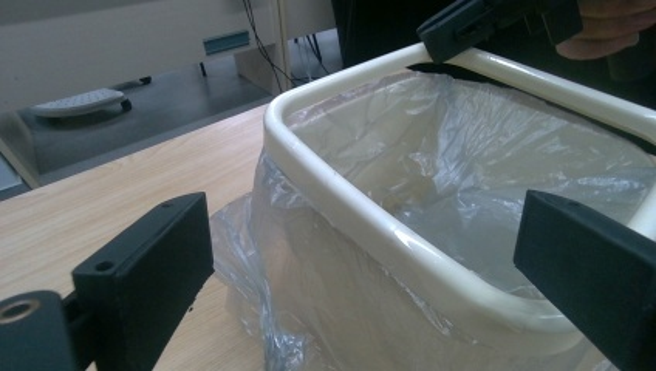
For this image, is the camera closer to pixel (395,105) or not, when compared with pixel (565,172)? True or false? -> false
Along the viewing direction, how far away is pixel (495,91)? [centimeters] -> 21.7 cm
From the camera, how far is pixel (242,189)? [centimeters] -> 37.7 cm
the depth at pixel (157,187)? [centimeters] -> 38.2 cm
